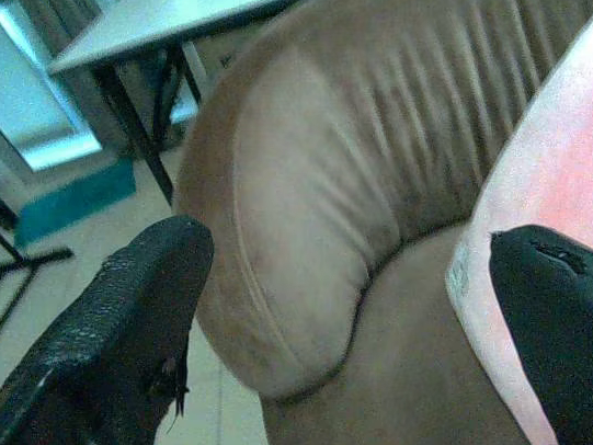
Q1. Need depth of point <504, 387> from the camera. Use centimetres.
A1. ~41.4 centimetres

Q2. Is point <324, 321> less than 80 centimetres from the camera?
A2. yes

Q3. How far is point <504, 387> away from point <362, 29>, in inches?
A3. ~18.1 inches

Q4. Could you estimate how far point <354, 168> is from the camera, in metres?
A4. ~0.588 metres

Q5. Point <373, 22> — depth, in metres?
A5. ~0.589 metres

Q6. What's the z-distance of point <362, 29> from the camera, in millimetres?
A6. ~588 millimetres

